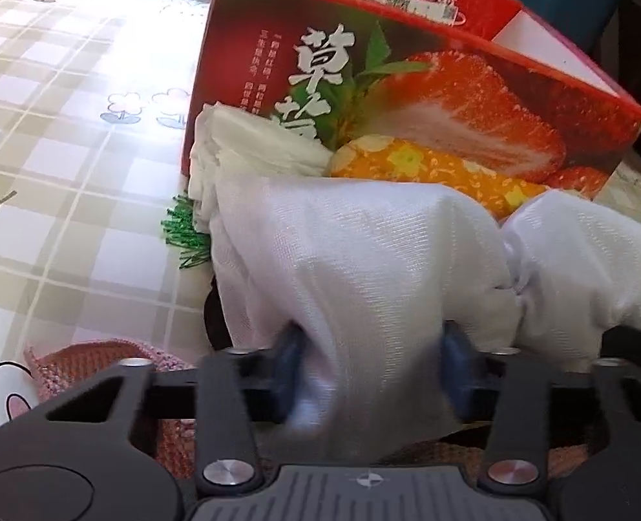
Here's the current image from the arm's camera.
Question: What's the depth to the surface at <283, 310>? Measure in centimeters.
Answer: 14.2 centimeters

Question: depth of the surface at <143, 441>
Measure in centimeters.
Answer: 8.0 centimeters

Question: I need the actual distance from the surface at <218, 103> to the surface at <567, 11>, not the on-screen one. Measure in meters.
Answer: 0.518 meters

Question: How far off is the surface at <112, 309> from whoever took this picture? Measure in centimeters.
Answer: 20.6 centimeters

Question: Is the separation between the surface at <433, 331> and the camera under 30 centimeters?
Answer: Yes

